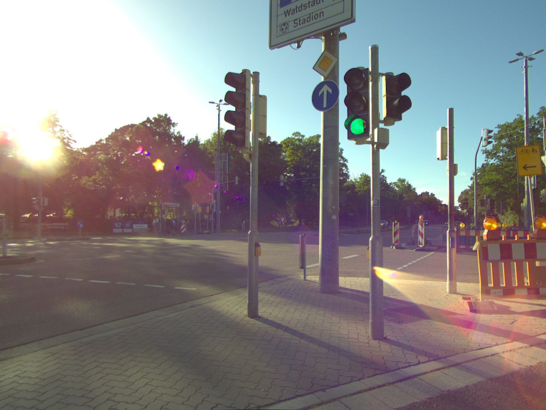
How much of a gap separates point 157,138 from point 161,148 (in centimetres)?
343

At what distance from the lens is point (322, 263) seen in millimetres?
6510

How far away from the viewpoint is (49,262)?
947 centimetres

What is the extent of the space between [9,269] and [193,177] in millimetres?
42368

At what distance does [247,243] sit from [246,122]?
1689 millimetres

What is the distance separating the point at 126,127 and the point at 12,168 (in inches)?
1014

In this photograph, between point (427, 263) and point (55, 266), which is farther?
point (427, 263)

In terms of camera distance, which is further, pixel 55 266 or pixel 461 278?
pixel 55 266

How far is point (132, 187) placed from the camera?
47712mm

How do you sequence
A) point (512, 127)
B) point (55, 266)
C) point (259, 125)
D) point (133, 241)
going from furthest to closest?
point (512, 127) → point (133, 241) → point (55, 266) → point (259, 125)

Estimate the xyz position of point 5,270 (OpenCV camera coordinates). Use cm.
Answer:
(-645, 152, 791)

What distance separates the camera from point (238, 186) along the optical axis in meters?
56.3

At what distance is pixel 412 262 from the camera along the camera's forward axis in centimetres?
1090

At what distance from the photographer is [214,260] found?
1057 centimetres

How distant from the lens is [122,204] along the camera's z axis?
50322 millimetres

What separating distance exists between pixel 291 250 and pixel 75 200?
36620 mm

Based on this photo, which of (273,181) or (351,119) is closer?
(351,119)

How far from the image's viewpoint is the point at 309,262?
10467 mm

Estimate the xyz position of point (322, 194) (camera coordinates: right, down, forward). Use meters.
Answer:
(0.97, -0.19, 6.59)

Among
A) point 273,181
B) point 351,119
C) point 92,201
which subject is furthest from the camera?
point 273,181

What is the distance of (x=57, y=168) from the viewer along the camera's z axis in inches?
1784

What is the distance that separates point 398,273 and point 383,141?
17.5ft

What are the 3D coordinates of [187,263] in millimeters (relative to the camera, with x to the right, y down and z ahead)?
(-2505, 1641, 9784)
